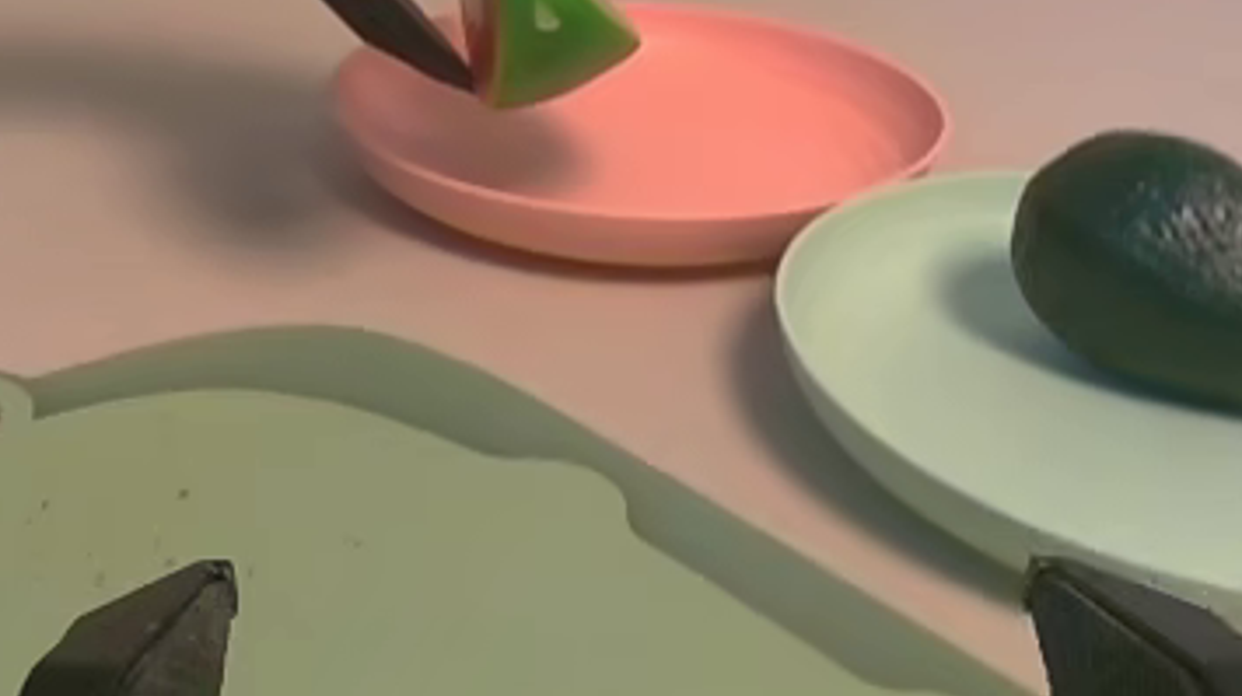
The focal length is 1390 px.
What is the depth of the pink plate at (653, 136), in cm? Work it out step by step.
Physical size ≈ 18.4 cm
Opposite edges: (351, 136), (942, 136)
Size in pixels = 942 - 351 = 591 px
Depth = focal length · physical size / size in pixels = 1390 · 18.4 / 591 = 43.3 cm
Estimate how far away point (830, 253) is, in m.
0.370
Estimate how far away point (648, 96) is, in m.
0.482
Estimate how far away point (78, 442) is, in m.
0.319
